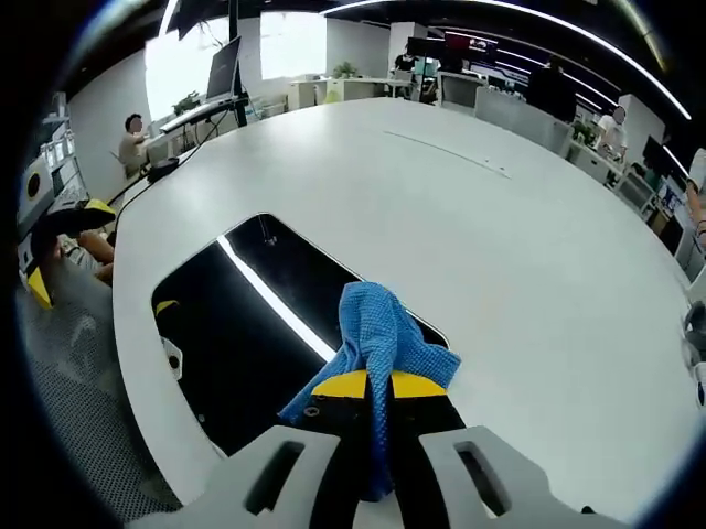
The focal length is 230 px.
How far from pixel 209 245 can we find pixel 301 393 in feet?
0.589

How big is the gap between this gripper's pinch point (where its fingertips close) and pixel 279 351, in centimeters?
6.7

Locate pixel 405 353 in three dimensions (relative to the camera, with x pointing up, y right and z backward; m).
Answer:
(-0.045, 0.020, -0.115)

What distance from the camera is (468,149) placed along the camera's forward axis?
41.8cm

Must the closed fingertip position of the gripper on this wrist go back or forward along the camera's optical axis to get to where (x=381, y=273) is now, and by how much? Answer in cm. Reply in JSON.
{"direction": "forward", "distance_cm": 5.6}

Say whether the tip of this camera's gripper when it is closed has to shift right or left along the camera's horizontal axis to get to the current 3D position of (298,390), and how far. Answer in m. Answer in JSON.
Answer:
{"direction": "left", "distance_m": 0.051}

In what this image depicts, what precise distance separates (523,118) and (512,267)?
1155 millimetres

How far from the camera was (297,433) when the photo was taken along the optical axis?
0.183 feet

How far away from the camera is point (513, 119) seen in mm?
813

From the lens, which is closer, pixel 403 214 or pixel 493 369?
pixel 493 369

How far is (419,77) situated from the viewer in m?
2.983

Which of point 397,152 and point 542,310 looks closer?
point 542,310

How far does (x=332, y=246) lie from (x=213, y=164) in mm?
373

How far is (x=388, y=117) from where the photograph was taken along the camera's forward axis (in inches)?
22.91

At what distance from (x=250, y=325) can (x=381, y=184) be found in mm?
222

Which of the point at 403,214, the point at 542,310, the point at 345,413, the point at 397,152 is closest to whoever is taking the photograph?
the point at 345,413

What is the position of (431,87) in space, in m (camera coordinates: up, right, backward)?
(3.264, 1.183, -3.155)

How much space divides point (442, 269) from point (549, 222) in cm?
22.4

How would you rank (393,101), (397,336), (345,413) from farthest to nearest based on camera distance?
(393,101), (397,336), (345,413)

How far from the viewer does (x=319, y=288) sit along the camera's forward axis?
168 mm

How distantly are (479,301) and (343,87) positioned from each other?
3.993 meters

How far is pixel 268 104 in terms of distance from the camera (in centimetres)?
350.7

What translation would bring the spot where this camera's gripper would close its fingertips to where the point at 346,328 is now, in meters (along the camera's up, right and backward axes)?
(0.020, -0.022, -0.002)

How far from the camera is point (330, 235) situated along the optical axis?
0.213 metres

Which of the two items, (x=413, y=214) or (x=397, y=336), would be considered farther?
(x=413, y=214)

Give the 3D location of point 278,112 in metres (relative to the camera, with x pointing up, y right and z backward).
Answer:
(3.209, -1.820, -3.787)

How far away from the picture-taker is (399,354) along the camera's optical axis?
0.377ft
